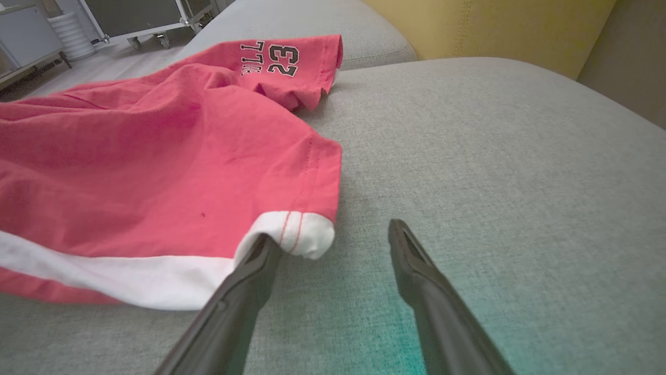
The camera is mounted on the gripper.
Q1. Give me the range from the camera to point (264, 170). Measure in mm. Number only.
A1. 151

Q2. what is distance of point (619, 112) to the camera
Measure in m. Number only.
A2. 0.231

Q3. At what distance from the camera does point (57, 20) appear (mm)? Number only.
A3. 2171

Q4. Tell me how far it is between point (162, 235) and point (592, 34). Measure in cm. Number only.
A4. 72.4

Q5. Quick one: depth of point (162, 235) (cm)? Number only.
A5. 13.7

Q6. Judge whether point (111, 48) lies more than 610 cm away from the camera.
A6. No.

